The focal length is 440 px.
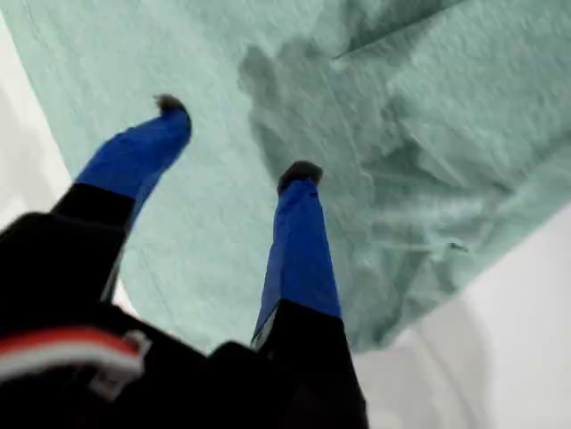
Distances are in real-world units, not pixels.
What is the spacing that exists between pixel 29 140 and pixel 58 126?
3.5 cm

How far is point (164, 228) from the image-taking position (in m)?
0.290

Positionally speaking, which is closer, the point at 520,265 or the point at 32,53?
the point at 520,265

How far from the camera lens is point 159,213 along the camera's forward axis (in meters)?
0.286

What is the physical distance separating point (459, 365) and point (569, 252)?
0.087m

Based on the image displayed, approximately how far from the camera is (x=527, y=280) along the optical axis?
20.8 cm

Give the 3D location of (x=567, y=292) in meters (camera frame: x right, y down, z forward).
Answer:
(0.131, 0.036, 0.203)

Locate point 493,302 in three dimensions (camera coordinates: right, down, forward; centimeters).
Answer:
(10.5, 4.4, 22.0)

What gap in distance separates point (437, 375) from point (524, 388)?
4.3 centimetres

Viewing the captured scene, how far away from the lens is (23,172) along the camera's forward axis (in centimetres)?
33.1

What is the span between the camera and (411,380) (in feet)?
0.853

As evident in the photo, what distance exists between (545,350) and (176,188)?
0.722ft

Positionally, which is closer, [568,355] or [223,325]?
[568,355]

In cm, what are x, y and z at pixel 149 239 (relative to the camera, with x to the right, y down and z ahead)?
(-9.1, 1.8, 30.0)

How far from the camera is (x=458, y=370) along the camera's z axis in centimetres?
24.5

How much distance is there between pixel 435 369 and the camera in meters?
0.250

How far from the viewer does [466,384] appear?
9.68 inches

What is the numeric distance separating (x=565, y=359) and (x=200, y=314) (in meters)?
0.217

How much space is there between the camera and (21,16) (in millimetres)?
273

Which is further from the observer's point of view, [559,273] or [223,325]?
[223,325]
